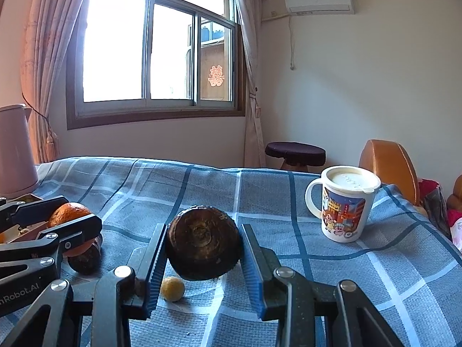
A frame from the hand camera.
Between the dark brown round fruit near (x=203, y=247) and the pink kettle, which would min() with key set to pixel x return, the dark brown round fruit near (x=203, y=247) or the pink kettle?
the pink kettle
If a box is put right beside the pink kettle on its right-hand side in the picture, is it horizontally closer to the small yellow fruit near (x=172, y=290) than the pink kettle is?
yes
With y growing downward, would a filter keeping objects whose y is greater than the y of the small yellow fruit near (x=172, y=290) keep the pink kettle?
no
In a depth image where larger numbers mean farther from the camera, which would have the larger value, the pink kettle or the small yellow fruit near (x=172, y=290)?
the pink kettle
